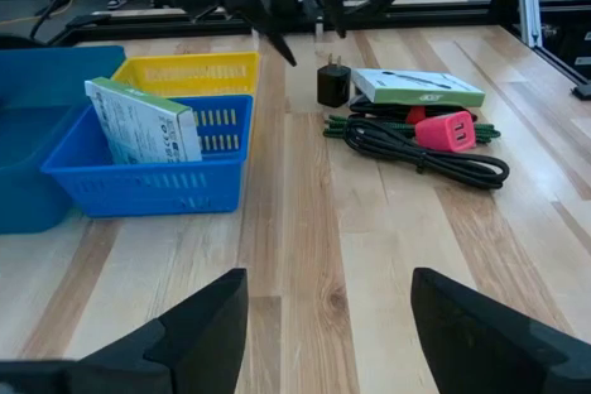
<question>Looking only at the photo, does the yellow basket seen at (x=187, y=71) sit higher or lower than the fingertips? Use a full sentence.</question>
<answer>The yellow basket seen at (x=187, y=71) is higher in the photo.</answer>
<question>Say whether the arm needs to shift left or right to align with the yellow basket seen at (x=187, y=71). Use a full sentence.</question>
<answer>Horizontally, the yellow basket seen at (x=187, y=71) is offset from the gripper to the left.</answer>
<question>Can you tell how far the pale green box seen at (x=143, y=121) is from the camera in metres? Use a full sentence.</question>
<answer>Measured from the camera, the pale green box seen at (x=143, y=121) is 0.318 m away.</answer>
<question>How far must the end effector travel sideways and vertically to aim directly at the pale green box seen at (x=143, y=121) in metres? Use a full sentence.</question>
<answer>The alignment correction needed for the pale green box seen at (x=143, y=121) in the gripper frame is 0.131 m to the left and 0.016 m up.</answer>
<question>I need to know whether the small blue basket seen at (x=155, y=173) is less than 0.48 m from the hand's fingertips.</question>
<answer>Yes.</answer>
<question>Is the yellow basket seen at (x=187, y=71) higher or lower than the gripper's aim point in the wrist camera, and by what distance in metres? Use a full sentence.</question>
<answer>In the gripper frame, the vertical correction needed to align with the yellow basket seen at (x=187, y=71) is 0.052 m up.</answer>
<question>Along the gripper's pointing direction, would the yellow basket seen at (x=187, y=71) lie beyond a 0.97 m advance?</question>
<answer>No.</answer>
